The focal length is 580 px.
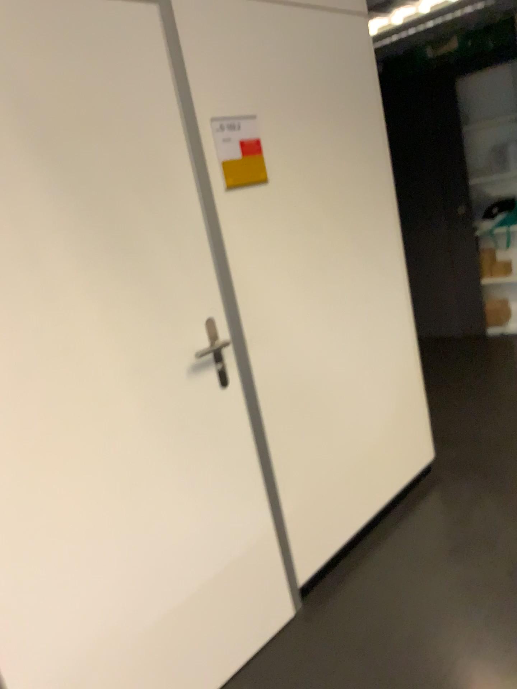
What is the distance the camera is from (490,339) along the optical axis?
468 cm

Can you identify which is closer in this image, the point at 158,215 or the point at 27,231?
the point at 27,231

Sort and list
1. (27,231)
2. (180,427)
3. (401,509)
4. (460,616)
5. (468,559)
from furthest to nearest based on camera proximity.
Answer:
(401,509)
(468,559)
(460,616)
(180,427)
(27,231)

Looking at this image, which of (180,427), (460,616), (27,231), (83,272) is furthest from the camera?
(460,616)

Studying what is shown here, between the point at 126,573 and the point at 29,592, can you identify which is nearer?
the point at 29,592

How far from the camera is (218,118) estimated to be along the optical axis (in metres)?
1.83

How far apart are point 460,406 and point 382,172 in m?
1.67

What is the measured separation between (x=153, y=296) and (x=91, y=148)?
1.39 ft

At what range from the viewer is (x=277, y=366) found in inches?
80.4

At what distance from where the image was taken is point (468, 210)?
4.58 meters

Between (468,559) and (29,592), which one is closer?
(29,592)

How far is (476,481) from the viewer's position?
106 inches

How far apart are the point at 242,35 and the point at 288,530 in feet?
5.57

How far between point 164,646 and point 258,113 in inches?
66.9

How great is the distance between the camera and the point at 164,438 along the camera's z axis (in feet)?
5.54

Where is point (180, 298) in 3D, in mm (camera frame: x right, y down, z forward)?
(-235, -130, 1729)

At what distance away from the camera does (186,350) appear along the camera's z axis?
1.75 m

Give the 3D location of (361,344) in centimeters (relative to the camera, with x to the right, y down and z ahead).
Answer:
(42, 1, 242)

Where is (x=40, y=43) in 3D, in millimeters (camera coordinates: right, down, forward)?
(-528, -722, 1402)

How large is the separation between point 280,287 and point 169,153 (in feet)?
1.98

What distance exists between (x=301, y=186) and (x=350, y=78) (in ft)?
1.91

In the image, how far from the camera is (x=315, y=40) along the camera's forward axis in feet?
7.17

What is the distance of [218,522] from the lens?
6.04 feet
